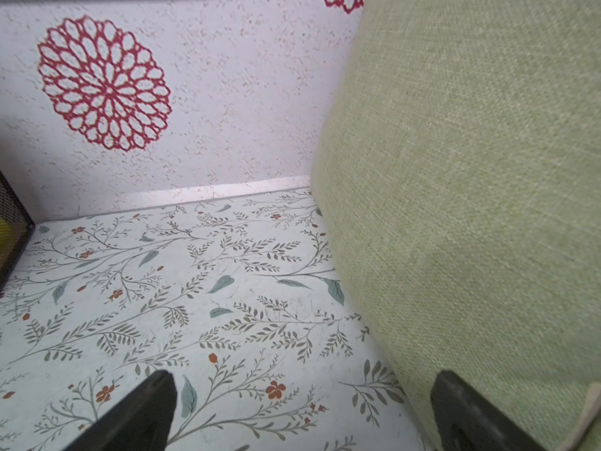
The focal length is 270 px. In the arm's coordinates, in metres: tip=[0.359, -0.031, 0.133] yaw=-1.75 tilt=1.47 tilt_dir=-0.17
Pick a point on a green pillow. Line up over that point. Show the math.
Green pillow: at (507, 184)
Spot straight below the gripper: below the picture
Error right in the picture ≈ 0.093 m
Error up in the picture ≈ 0.063 m
Picture right, in the arm's axes = (cos(yaw), sin(yaw)) = (cos(-1.75), sin(-1.75)) = (-0.178, -0.984)
Picture up, in the arm's axes = (-sin(yaw), cos(yaw)) = (0.984, -0.178)
Move = error right · picture right + error up · picture up = 0.093 · (-0.178, -0.984) + 0.063 · (0.984, -0.178) = (0.045, -0.103) m
Target = tip + move = (0.359, -0.031) + (0.045, -0.103) = (0.404, -0.134) m
Length of the move = √(0.045² + (-0.103)²) = 0.112 m
Lined up before moving (within 0.02 m)? 0.112 ≥ 0.02, so no
